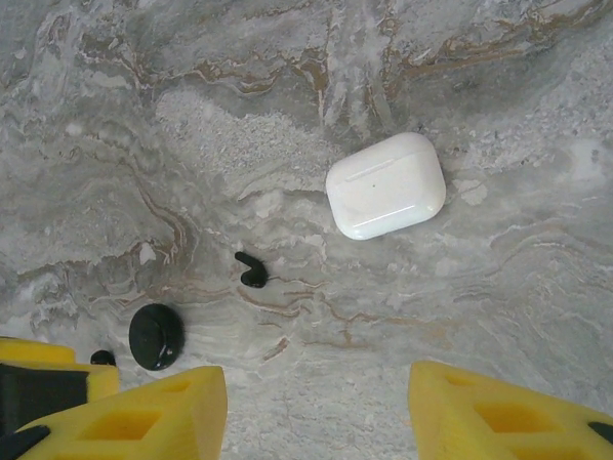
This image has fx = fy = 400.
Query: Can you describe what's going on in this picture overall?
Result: A camera looks down on a grey, marbled surface where a glossy white rounded case, a round black object and a small black piece that looks like an earbud are spread out. Another small dark item is partly hidden near the yellow gripper parts, which show along the bottom edge.
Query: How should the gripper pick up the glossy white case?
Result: Grip it gently by its opposite sides, since its smooth, rounded shell could slip.
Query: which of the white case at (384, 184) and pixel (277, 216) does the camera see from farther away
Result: Probably pixel (277, 216).
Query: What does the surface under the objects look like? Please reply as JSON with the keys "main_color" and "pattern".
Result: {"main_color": "grey", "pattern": "marbled, with brownish veins"}
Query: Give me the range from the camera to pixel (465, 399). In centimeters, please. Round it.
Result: It's 7 cm away.
